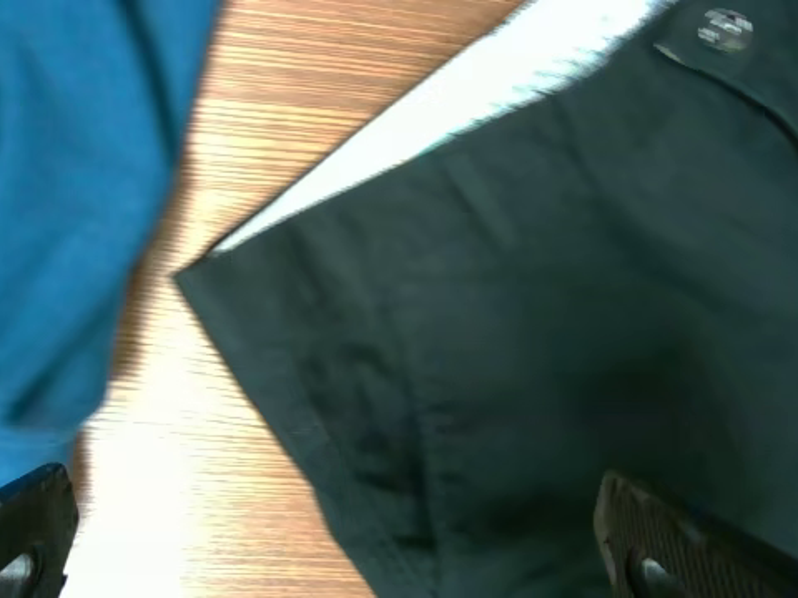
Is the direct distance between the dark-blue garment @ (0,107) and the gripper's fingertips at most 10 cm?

No.

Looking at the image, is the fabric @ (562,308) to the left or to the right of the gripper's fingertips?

Right.

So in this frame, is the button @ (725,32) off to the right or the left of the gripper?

Right.

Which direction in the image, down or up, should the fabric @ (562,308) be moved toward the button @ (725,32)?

Up.

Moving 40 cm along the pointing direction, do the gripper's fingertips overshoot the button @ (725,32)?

Yes.

